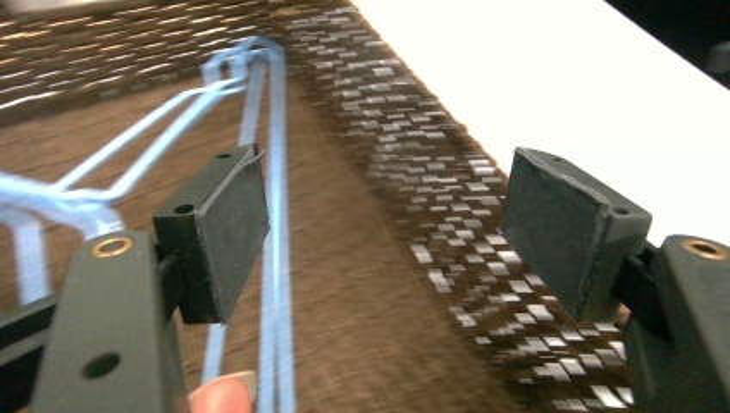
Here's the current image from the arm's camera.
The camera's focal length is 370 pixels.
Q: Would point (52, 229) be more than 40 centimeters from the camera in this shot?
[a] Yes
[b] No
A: [b] No
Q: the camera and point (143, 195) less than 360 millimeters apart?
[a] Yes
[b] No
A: [a] Yes
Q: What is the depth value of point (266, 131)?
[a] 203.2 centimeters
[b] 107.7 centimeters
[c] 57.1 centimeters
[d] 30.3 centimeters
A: [d] 30.3 centimeters
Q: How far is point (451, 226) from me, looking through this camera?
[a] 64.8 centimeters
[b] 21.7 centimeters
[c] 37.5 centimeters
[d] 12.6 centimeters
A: [b] 21.7 centimeters
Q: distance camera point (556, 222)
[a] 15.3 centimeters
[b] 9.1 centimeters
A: [b] 9.1 centimeters
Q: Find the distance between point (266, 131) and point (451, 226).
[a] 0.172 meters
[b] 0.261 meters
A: [a] 0.172 meters
